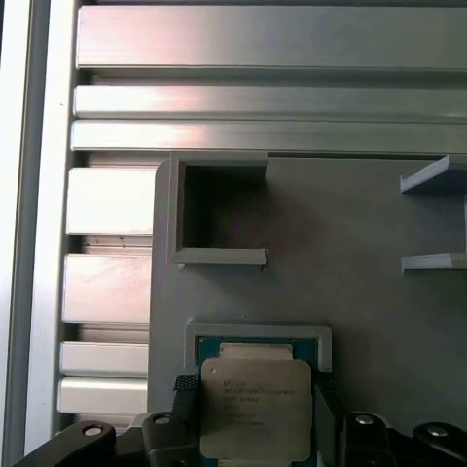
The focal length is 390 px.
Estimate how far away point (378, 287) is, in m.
0.164
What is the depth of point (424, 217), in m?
0.166
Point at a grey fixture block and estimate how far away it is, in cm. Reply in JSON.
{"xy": [210, 182], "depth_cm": 15.6}
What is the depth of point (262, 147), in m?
0.178
